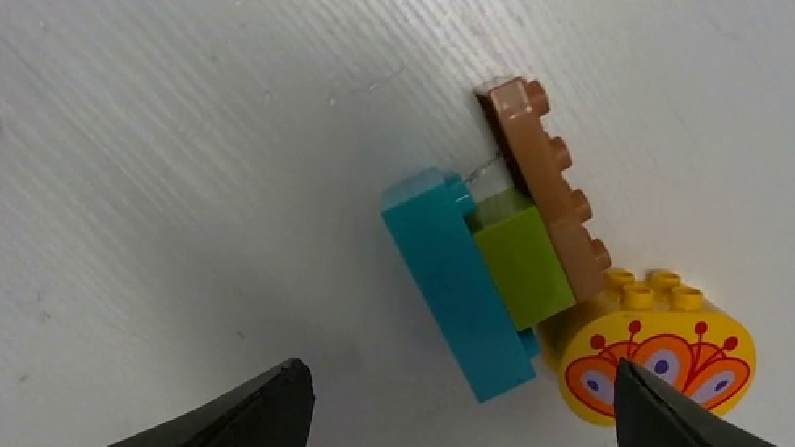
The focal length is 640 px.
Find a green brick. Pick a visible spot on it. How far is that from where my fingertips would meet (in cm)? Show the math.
Where the fingertips would meet: pixel (461, 373), depth ≈ 14.9 cm
Green brick: pixel (508, 225), depth ≈ 17.0 cm
Ahead = object depth − fingertip depth = 17.0 − 14.9 = 2.1 cm
Right of the fingertips ≈ 1.2 cm
Down from the fingertips ≈ -3.8 cm
Total distance = √(ahead² + right² + down²) = √(2.1² + 1.2² + (-3.8)²) = 4.5 cm
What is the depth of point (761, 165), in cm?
20.8
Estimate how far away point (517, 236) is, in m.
0.172
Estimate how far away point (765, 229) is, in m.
0.216
